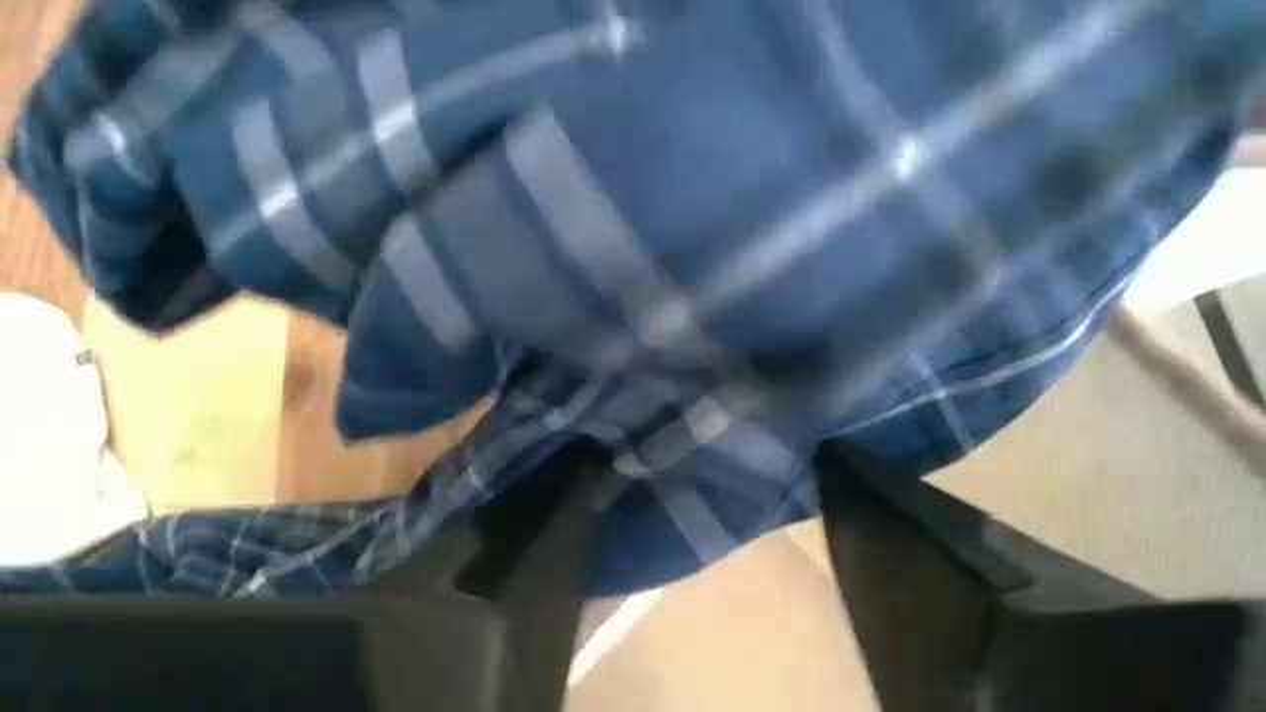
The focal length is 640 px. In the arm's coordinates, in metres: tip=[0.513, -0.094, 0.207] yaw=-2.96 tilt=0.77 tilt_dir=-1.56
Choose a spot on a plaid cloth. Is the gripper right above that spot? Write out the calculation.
Plaid cloth: at (608, 180)
Where the gripper would land: (700, 466)
Error right in the picture ≈ -0.021 m
Error up in the picture ≈ 0.022 m
Picture right, in the arm's axes = (cos(yaw), sin(yaw)) = (cos(-2.96), sin(-2.96)) = (-0.984, -0.181)
Picture up, in the arm's axes = (-sin(yaw), cos(yaw)) = (0.181, -0.984)
Move = error right · picture right + error up · picture up = -0.021 · (-0.984, -0.181) + 0.022 · (0.181, -0.984) = (0.025, -0.018) m
Goal = tip + move = (0.513, -0.094) + (0.025, -0.018) = (0.538, -0.112) m
Length of the move = √(0.025² + (-0.018)²) = 0.031 m
Lined up (within 0.02 m)? 0.031 ≥ 0.02, so no
